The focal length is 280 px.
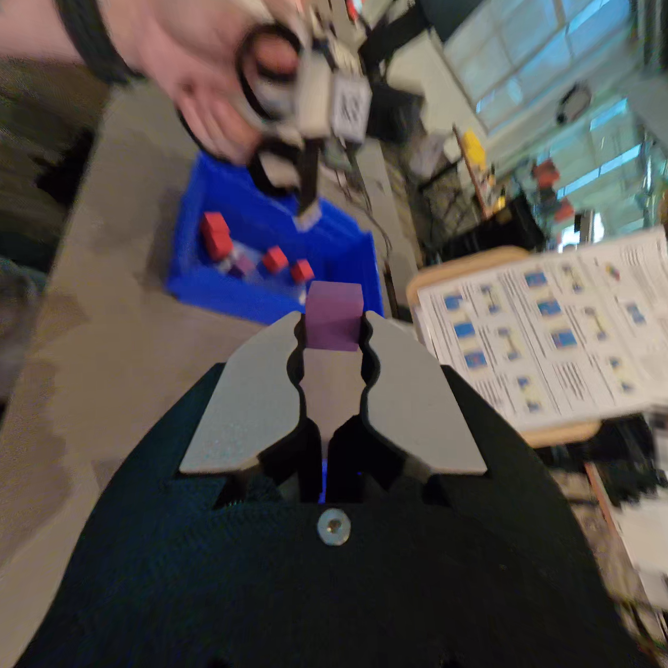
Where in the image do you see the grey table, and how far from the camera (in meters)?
(108, 361), 0.274 meters

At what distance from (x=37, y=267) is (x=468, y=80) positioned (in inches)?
241.33

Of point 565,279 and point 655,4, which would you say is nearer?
point 565,279

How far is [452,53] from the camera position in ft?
13.604

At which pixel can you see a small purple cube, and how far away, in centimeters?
(242, 265), 38.8 centimeters

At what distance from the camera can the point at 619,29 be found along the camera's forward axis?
13.539ft

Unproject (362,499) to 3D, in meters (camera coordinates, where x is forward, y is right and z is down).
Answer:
(0.333, 0.033, 0.197)

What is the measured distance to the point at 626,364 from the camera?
450mm

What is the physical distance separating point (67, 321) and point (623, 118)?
7298 mm

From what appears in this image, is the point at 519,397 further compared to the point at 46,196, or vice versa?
the point at 46,196

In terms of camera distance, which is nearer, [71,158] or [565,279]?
[565,279]

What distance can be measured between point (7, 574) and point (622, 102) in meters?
7.292

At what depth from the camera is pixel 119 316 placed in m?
0.293

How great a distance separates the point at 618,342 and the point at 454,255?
1960 mm

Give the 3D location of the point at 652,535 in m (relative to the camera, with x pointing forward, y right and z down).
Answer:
(4.385, 4.984, 3.160)

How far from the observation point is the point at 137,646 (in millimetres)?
38

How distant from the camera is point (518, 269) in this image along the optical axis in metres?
0.512

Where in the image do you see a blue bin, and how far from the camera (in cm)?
[253,307], 34.6 cm

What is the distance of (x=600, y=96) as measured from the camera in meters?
4.459

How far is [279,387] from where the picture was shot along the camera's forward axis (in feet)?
0.278

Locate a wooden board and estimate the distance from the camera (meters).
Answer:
(565, 433), 0.436 meters
